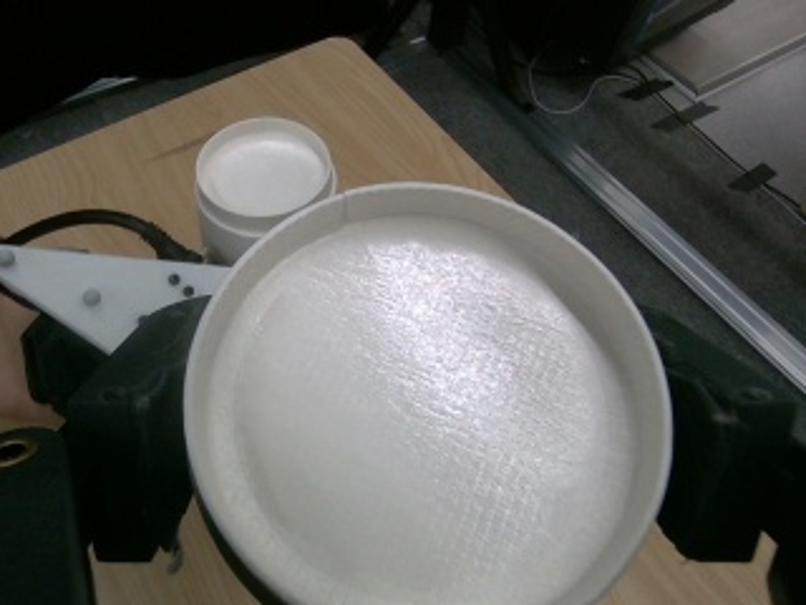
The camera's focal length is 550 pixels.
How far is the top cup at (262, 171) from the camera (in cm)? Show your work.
True span: about 6.3 cm
Opposite edges: (200, 215), (316, 134)
Span in pixels = sqrt((316 - 200)^2 + (215 - 134)^2) = 141 px
Distance = focal length * true span / span in pixels = 550 * 6.3 / 141 = 24.6 cm
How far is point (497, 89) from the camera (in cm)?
164.8
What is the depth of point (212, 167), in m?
0.240
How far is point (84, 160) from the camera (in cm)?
56.2
